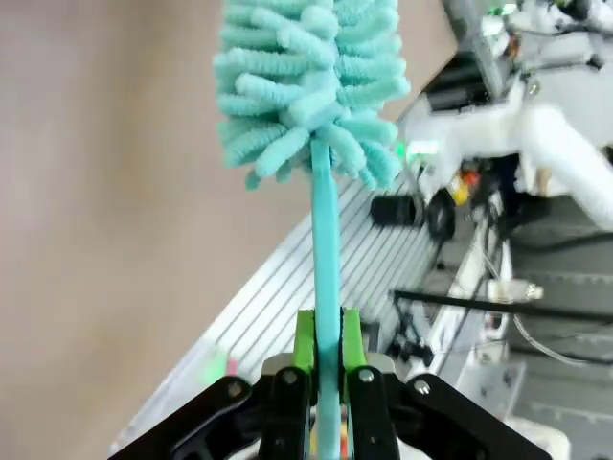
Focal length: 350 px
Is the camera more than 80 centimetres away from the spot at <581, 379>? yes
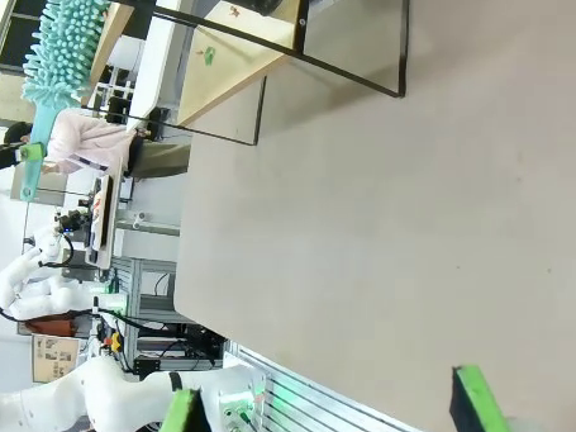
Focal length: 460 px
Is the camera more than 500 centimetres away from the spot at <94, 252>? no
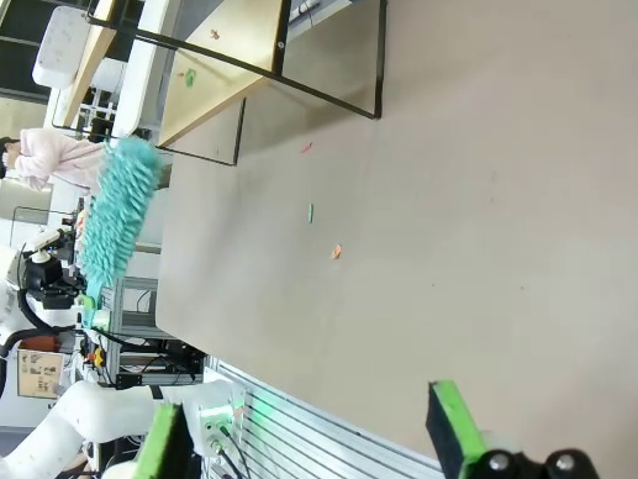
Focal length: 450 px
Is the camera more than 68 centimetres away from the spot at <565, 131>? no
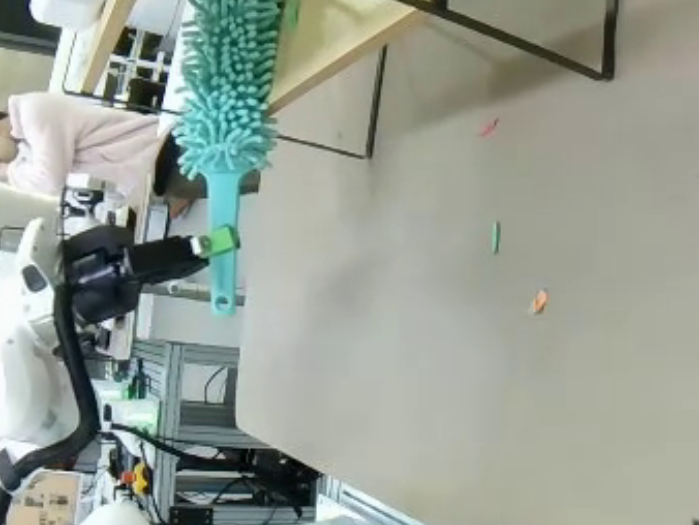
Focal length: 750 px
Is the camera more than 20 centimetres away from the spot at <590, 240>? yes
